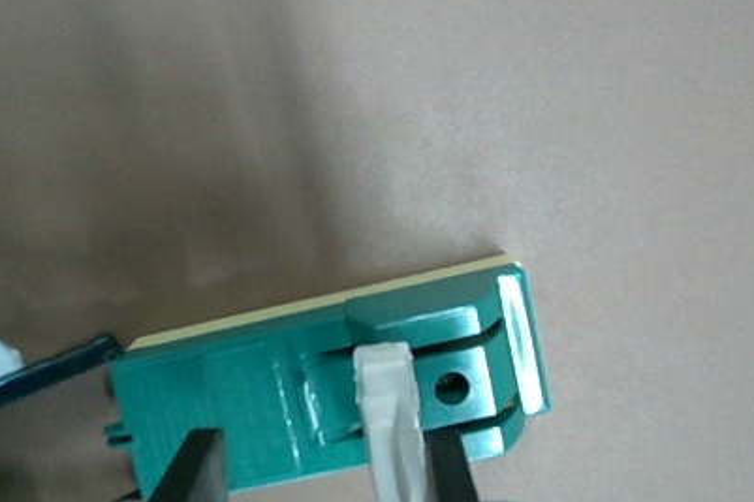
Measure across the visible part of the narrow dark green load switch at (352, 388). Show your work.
Physical size ≈ 12.4 cm
Opposite edges: (112, 443), (539, 346)
Size in the image = sqrt((539 - 112)^2 + (443 - 346)^2) = 438 px
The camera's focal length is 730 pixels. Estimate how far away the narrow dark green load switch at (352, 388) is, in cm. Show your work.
Distance from the camera = focal length * physical size / size in the image = 730 * 12.4 / 438 = 20.7 cm
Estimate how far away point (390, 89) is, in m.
0.225
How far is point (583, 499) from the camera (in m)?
0.240
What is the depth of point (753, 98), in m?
0.230
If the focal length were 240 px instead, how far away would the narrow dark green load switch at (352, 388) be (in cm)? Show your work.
Distance from the camera = focal length * physical size / size in the image = 240 * 12.4 / 438 = 6.8 cm
